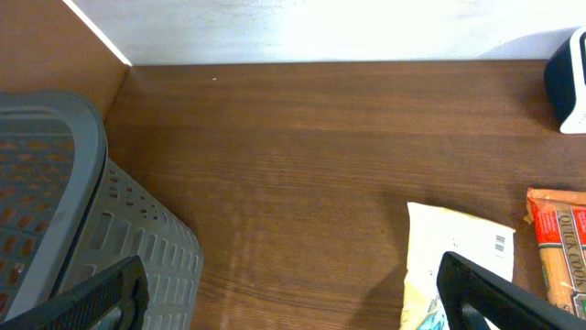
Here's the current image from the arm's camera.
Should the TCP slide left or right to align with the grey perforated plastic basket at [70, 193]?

left

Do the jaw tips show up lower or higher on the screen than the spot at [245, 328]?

higher

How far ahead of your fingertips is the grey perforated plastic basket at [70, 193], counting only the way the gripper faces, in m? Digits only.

0.074

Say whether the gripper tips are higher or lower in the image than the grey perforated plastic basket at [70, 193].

lower

